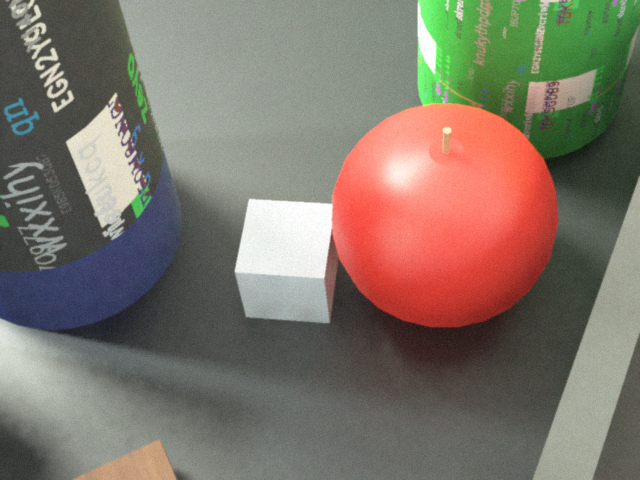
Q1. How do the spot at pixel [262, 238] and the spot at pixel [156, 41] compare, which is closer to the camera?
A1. The spot at pixel [262, 238]

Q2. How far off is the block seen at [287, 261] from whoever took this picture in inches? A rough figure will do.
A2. 14 in

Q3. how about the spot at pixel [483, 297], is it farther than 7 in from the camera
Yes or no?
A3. Yes

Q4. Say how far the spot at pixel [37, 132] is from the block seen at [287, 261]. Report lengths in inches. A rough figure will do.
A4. 4 in

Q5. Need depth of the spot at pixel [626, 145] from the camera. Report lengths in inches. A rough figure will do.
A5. 17 in

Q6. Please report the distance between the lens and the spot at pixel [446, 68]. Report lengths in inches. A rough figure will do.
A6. 16 in

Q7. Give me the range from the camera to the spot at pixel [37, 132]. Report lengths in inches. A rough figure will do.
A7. 12 in

